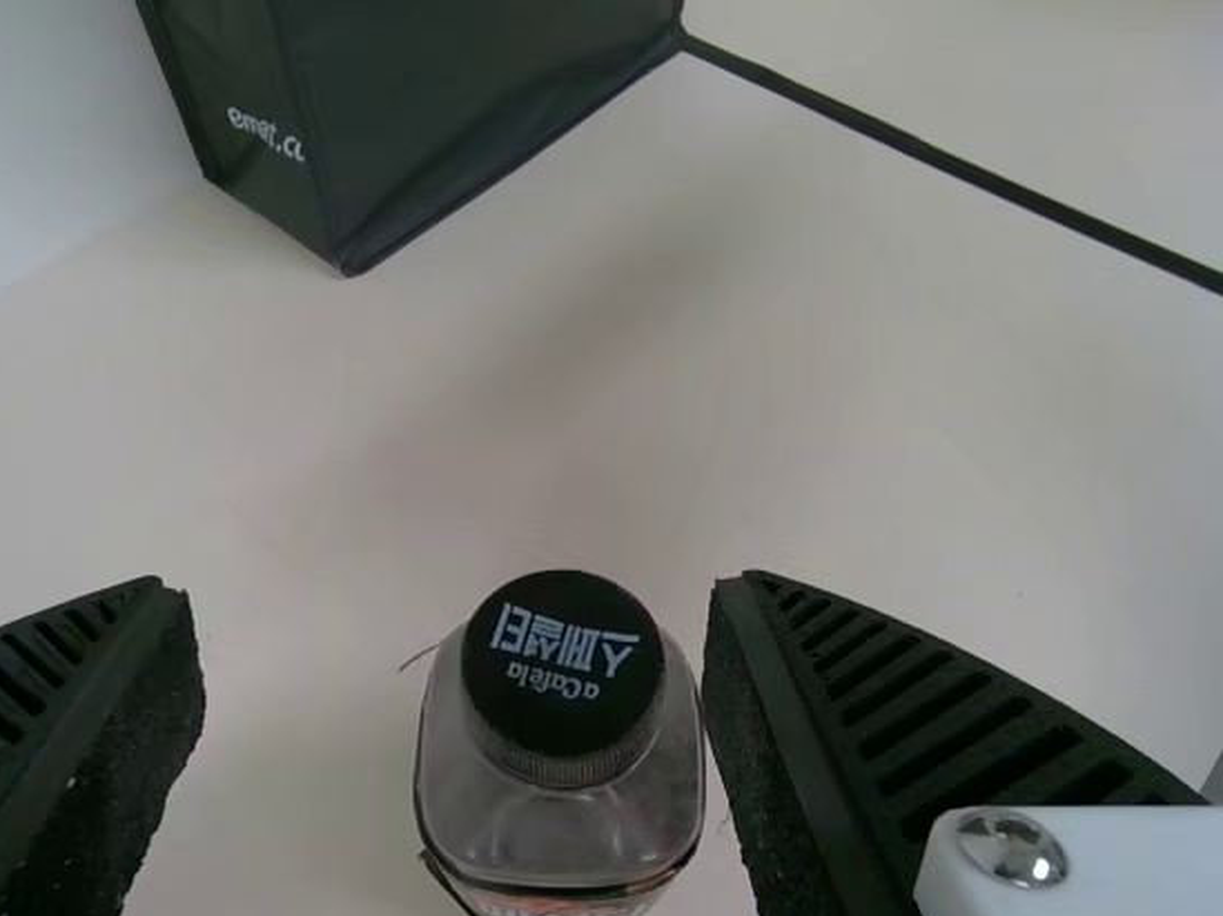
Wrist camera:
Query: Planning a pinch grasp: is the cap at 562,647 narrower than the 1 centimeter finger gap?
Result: No
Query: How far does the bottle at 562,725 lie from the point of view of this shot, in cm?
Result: 15.6 centimeters
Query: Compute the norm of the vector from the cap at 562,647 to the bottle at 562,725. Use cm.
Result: 1.5 centimeters
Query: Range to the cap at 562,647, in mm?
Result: 163 millimeters
